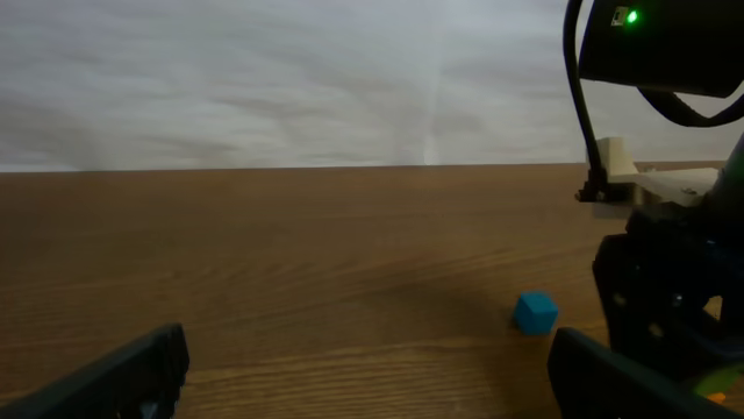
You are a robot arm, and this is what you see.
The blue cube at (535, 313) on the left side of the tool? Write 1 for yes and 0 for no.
0
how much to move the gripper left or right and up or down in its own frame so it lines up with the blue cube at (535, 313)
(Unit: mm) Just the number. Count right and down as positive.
(139, 155)
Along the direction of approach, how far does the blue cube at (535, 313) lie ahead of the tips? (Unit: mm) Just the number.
194
